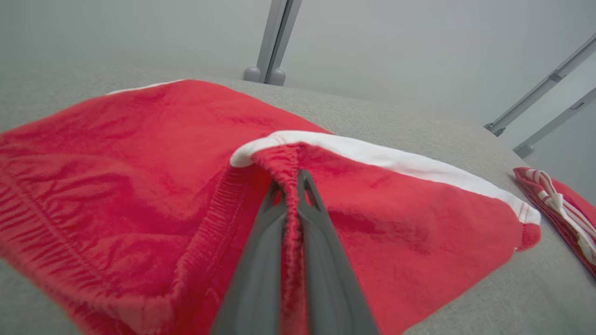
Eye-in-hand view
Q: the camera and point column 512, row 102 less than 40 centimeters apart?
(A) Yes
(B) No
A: B
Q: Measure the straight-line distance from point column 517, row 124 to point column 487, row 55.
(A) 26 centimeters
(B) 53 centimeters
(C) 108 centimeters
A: B
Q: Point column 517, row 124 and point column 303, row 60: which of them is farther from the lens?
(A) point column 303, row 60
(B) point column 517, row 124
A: B
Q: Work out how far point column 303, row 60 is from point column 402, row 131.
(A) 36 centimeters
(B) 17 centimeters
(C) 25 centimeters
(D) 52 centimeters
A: A
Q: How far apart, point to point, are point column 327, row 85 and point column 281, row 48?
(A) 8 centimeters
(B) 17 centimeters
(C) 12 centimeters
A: B
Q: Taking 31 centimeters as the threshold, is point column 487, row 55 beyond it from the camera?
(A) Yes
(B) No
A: A
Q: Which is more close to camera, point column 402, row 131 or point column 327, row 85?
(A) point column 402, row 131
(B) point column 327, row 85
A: A
